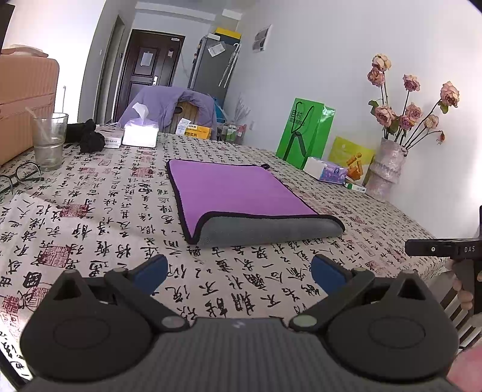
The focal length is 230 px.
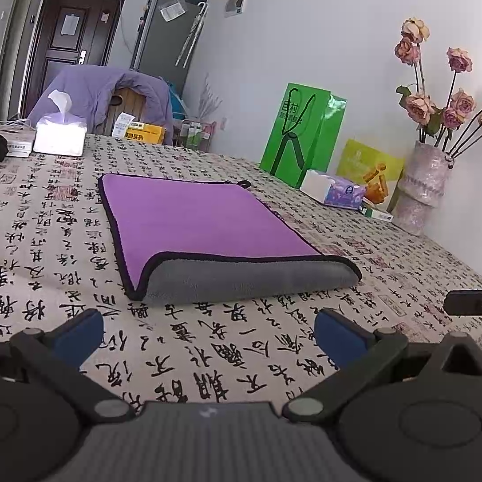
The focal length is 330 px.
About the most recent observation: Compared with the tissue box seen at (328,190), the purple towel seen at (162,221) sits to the left in the photo.
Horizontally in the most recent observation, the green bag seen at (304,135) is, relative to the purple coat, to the right.
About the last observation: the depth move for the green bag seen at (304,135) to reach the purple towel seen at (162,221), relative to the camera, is closer
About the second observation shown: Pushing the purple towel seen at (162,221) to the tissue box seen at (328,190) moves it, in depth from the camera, farther
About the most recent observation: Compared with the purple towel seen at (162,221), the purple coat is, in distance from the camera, farther.
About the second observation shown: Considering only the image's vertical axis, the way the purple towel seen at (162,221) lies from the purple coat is down.
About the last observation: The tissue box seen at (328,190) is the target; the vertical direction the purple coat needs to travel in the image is down.
